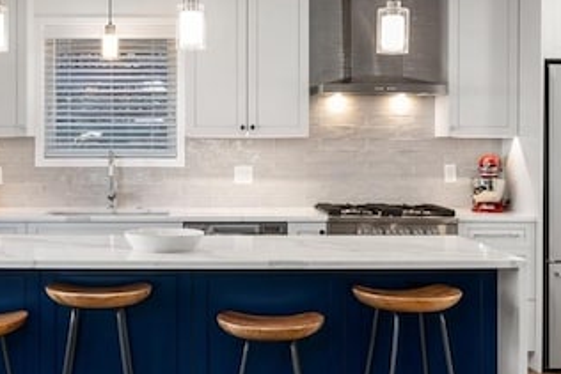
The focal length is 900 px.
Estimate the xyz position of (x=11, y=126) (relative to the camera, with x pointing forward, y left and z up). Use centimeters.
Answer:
(542, 167, 37)

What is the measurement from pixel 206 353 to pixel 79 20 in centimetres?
297

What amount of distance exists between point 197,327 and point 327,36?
282 cm

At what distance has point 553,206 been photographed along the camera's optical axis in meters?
5.51

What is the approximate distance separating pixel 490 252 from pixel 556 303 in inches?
78.2

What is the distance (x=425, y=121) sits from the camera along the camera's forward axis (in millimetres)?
6097

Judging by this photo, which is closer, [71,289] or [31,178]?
[71,289]

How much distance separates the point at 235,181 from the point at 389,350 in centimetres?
247

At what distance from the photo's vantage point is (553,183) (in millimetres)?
5495

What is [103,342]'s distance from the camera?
3.55 meters

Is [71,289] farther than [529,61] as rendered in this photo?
No

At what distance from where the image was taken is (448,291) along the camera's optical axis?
352cm

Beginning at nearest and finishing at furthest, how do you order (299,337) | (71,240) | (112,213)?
(299,337) → (71,240) → (112,213)

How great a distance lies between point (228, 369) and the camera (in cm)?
363

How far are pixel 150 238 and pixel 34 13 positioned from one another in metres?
2.75

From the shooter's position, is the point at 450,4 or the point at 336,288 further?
the point at 450,4

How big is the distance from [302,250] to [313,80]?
2.38 meters

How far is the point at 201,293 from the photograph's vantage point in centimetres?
361

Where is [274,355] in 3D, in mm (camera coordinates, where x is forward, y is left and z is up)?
(3640, 29, -672)

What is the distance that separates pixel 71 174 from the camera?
5.86 m

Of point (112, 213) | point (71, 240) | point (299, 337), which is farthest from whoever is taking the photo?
point (112, 213)

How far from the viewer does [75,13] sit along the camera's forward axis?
18.9 feet

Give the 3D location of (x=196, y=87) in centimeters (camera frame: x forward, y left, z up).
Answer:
(558, 53, 62)
